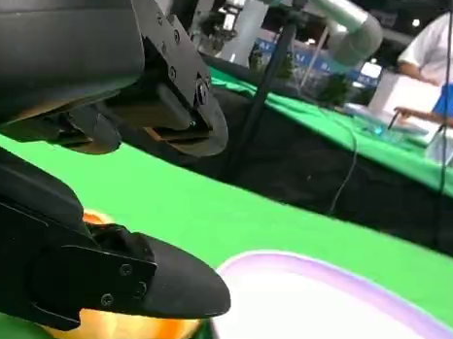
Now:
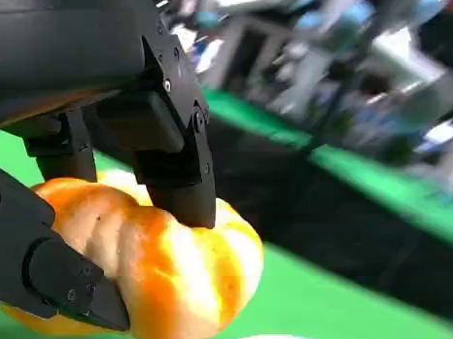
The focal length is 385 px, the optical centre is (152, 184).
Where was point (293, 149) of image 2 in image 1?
[247, 95]
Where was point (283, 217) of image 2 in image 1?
[242, 161]
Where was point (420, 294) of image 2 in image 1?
[364, 215]
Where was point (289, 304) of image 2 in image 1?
[265, 231]
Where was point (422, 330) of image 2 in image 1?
[370, 239]
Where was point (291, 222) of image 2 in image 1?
[249, 166]
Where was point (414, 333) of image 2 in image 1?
[364, 242]
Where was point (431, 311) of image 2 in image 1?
[373, 227]
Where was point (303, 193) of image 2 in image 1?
[258, 138]
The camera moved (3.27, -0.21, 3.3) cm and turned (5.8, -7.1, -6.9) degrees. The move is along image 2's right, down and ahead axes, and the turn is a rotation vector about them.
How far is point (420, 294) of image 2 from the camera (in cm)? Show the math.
Same point in image 1: (364, 215)
Lens distortion: too large to triangulate
Depth ≈ 70.1 cm
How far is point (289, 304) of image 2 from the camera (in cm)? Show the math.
Same point in image 1: (265, 231)
Lens distortion: small
With the camera's turn undone = (265, 231) rotated by (-5.8, 7.1, 6.9) degrees = (312, 291)
Disparity in x = 312 − 289 = 23 px
Pixels from centre = 312 − 152 = 160 px
Depth = (focal length × move right − pixels from centre × move ahead) / disparity = (385 × 3.27 − 160 × 3.3) / 23 = (1258.95 − 528) / 23 = 730.95 / 23 = 31.8 cm
